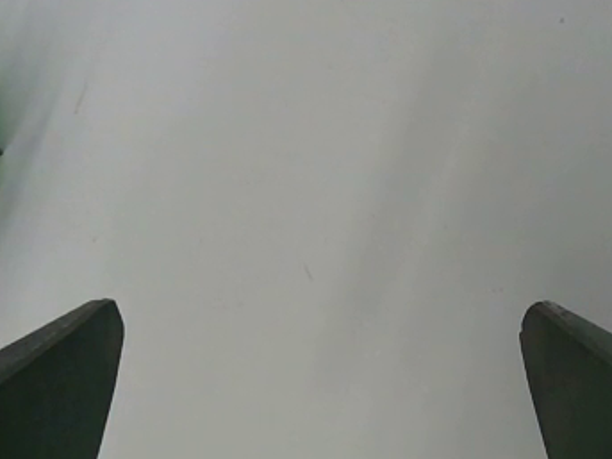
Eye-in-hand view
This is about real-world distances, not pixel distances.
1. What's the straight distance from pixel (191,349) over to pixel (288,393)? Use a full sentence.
The real-world distance between pixel (191,349) and pixel (288,393) is approximately 8.1 centimetres.
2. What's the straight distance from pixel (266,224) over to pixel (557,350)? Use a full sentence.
The segment joining pixel (266,224) and pixel (557,350) has a length of 34.5 centimetres.
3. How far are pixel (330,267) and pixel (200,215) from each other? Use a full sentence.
The vector from pixel (330,267) to pixel (200,215) has a length of 11.2 centimetres.
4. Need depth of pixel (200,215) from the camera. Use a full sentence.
From where the picture was taken, pixel (200,215) is about 49.2 centimetres away.
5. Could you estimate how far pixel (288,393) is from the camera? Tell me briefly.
The distance between the lens and pixel (288,393) is 42.6 centimetres.
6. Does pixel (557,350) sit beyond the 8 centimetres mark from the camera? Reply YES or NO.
YES
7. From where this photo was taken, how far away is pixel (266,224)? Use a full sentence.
From where the picture was taken, pixel (266,224) is about 46.3 centimetres away.
